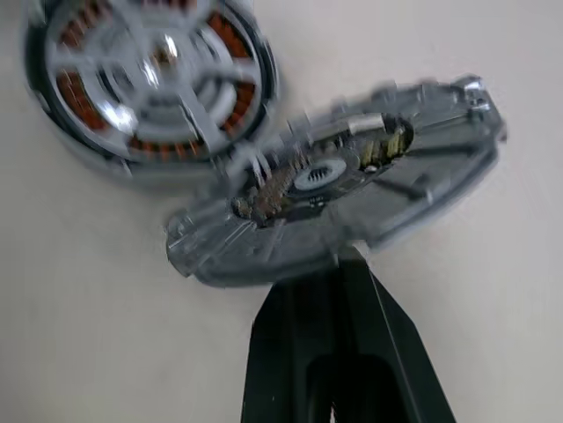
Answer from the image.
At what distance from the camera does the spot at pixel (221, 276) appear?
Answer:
About 7.9 centimeters
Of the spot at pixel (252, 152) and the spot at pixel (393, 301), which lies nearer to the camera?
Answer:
The spot at pixel (393, 301)
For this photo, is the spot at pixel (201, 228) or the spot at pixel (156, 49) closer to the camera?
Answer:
The spot at pixel (201, 228)
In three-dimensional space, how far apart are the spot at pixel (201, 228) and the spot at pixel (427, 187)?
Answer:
About 5.8 centimeters
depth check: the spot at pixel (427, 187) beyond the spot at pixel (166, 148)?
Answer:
No
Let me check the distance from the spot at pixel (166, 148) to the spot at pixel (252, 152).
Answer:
About 4.9 centimeters
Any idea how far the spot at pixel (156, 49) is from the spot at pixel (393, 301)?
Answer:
About 13.6 centimeters
